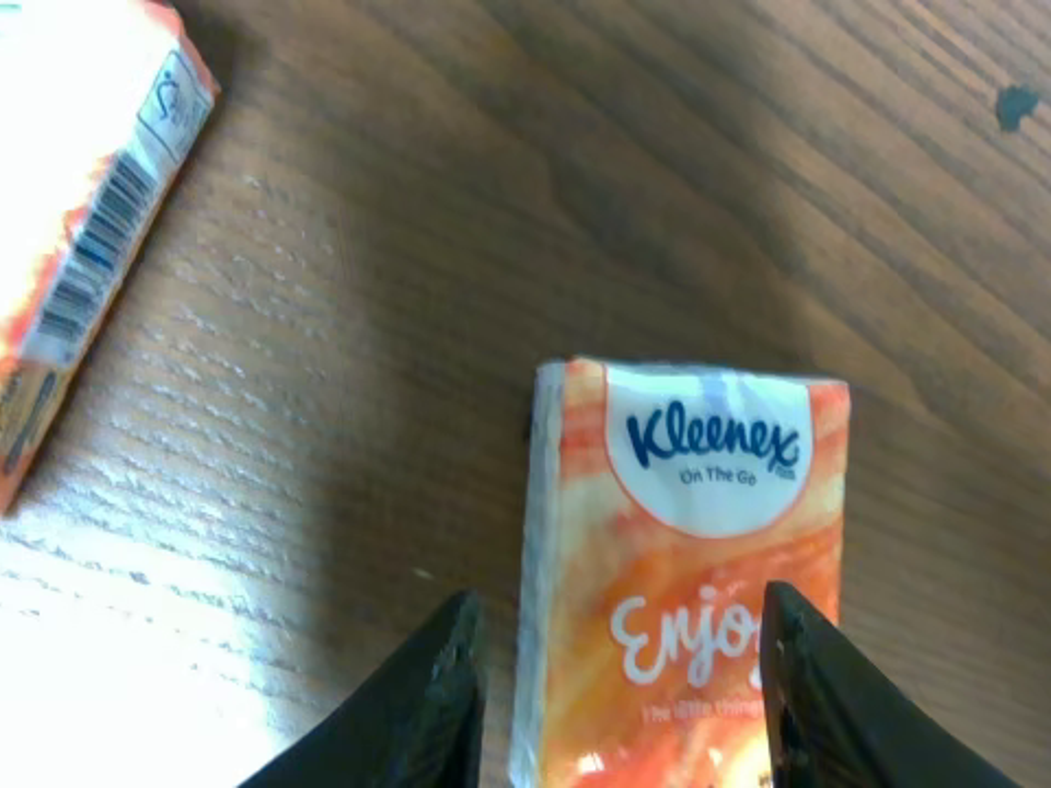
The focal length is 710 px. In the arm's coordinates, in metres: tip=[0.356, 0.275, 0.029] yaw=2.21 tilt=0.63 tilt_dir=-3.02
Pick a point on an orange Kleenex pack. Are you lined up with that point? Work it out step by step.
Orange Kleenex pack: at (682, 526)
Going straight down, the gripper lands at: (593, 640)
Gap right in the picture ≈ 0.013 m
Gap up in the picture ≈ 0.015 m
Picture right, in the arm's axes = (cos(yaw), sin(yaw)) = (cos(2.21), sin(2.21)) = (-0.597, 0.803)
Picture up, in the arm's axes = (-sin(yaw), cos(yaw)) = (-0.803, -0.597)
Move = gap right × picture right + gap up × picture up = 0.013 × (-0.597, 0.803) + 0.015 × (-0.803, -0.597) = (-0.020, 0.001) m
Goal = tip + move = (0.356, 0.275) + (-0.020, 0.001) = (0.336, 0.276) m
Distance to move = √((-0.020)² + 0.001²) = 0.02002 m
Lined up (within 0.02 m)? 0.02002 ≥ 0.02, so no
